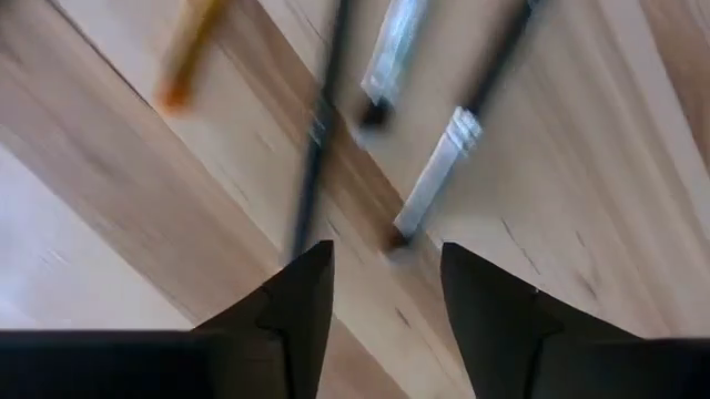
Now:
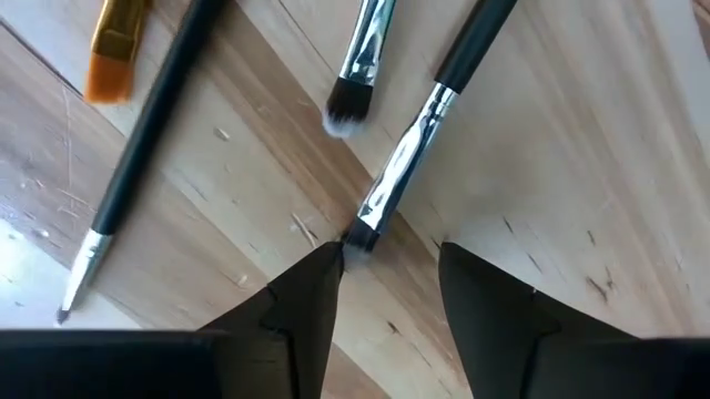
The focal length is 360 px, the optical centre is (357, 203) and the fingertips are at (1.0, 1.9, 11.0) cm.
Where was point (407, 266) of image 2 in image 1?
[420, 266]
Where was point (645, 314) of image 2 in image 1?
[630, 309]
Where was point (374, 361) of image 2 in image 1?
[390, 355]
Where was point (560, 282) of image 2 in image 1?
[553, 278]
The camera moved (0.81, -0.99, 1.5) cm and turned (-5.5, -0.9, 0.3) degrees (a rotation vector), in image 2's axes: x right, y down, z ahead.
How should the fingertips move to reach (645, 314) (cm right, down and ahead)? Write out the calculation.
Match in image 1: (630, 309)
Lens distortion: small
Corrected for the turn = (630, 309) rotated by (5.5, 0.9, -0.3) degrees = (633, 272)
Shift in y = 272 - 314 = -42 px
Pixels from centre = 272 - 203 = 69 px
Depth = (focal length * move down - pixels from centre * move ahead) / shift = (360 * (-0.99) - 69 * 1.5) / (-42) = (-356.4 - 103.5) / (-42) = -459.9 / (-42) = 10.9 cm
Right of the camera = (x - centre x) * depth / focal length = (645 - 357) * 10.9 / 360 = 8.7 cm
Down from the camera = (y - centre y) * depth / focal length = (314 - 203) * 10.9 / 360 = 3.4 cm
Offset = (right, down, depth) - fingertips = (8.7, 3.4, 10.9) - (1.0, 1.9, 11.0) = (7.7, 1.5, -0.1) cm
Would closing now pinch that exact spot? no
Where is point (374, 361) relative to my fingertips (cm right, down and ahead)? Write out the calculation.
Match in image 1: (390, 355)
Lens distortion: small
Corrected for the turn = (390, 355) rotated by (5.5, 0.9, -0.3) degrees = (395, 316)
Shift in y = 316 - 361 = -45 px
Pixels from centre = 316 - 203 = 113 px
Depth = (focal length * move down - pixels from centre * move ahead) / shift = (360 * (-0.99) - 113 * 1.5) / (-45) = (-356.4 - 169.5) / (-45) = -525.9 / (-45) = 11.7 cm
Right of the camera = (x - centre x) * depth / focal length = (374 - 357) * 11.7 / 360 = 0.6 cm
Down from the camera = (y - centre y) * depth / focal length = (361 - 203) * 11.7 / 360 = 5.1 cm
Offset = (right, down, depth) - fingertips = (0.6, 5.1, 11.7) - (1.0, 1.9, 11.0) = (-0.4, 3.2, 0.7) cm
Would closing now pinch that exact spot? no
